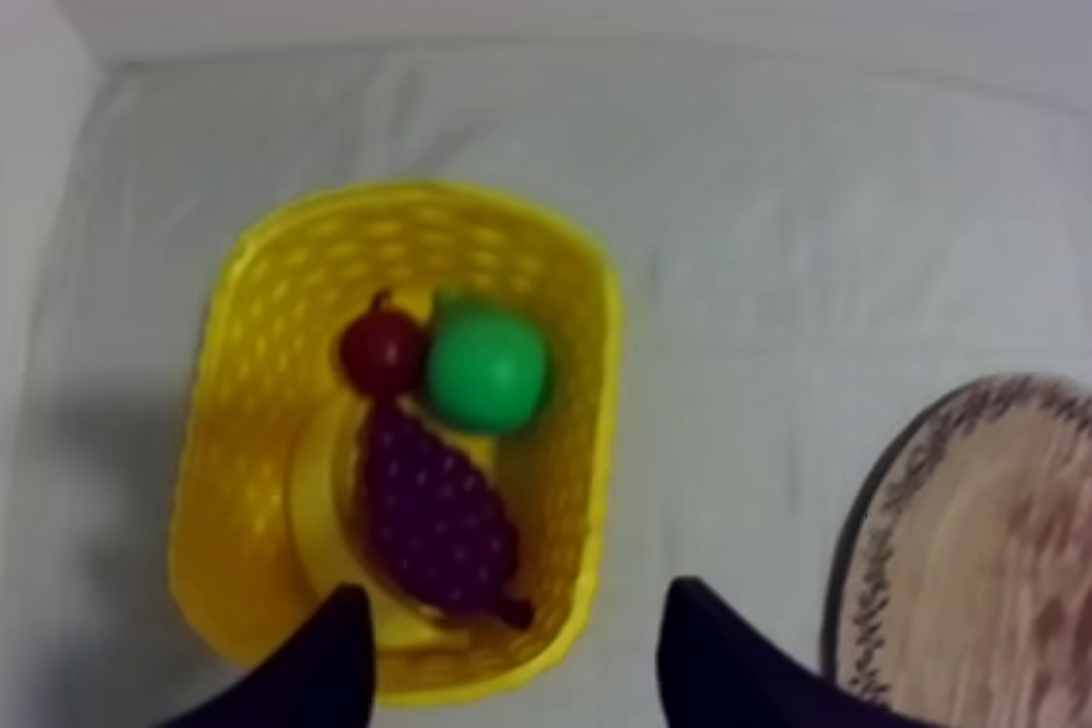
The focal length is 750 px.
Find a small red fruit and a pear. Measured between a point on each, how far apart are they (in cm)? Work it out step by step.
Small red fruit: pixel (378, 353), depth ≈ 39.5 cm
Pear: pixel (488, 372), depth ≈ 38.0 cm
Difference in the image plane ≈ 6.0 cm
Depth difference = 39.5 - 38.0 = 1.5 cm
Distance = √(difference in the image plane² + depth difference²) = √(6.0² + 1.5²) = 6.2 cm
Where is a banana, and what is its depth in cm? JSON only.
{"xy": [324, 494], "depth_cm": 39.9}
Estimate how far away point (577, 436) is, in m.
0.355
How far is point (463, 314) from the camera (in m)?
0.393
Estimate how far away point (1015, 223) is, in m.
0.472
